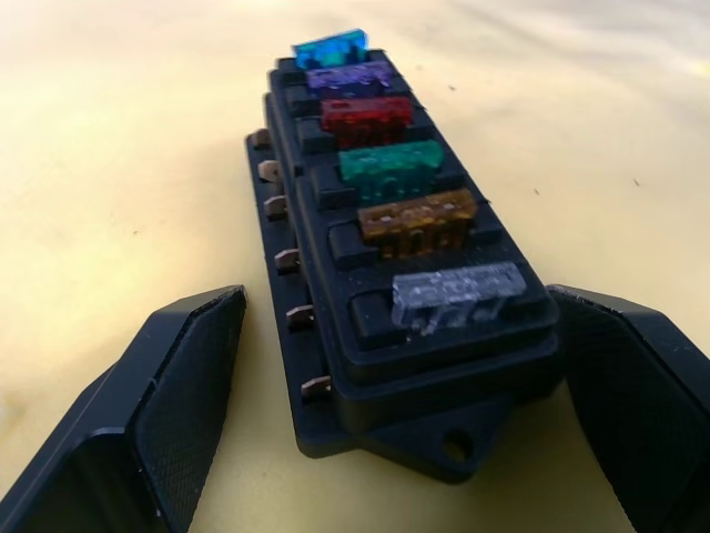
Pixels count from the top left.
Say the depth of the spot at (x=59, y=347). 99 millimetres.
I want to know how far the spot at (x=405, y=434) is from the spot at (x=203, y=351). 39 millimetres.
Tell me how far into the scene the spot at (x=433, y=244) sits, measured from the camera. 82 millimetres.
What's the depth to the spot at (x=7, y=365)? 97 millimetres.
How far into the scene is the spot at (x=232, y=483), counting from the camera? 81 millimetres.
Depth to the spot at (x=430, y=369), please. 72 millimetres.
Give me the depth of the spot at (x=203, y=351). 77 millimetres.
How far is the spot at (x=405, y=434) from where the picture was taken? 76 millimetres.
